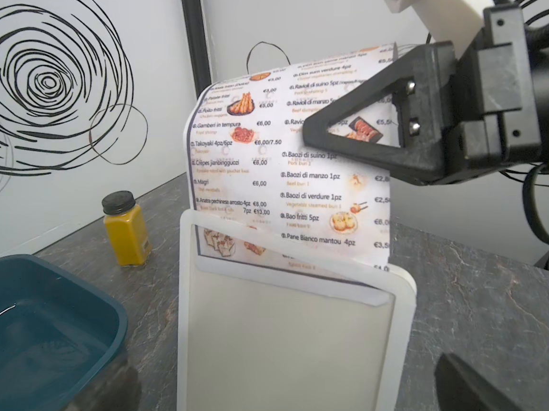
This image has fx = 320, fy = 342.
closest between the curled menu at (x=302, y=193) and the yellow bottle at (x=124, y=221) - The curled menu
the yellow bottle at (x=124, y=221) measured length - 11.1 centimetres
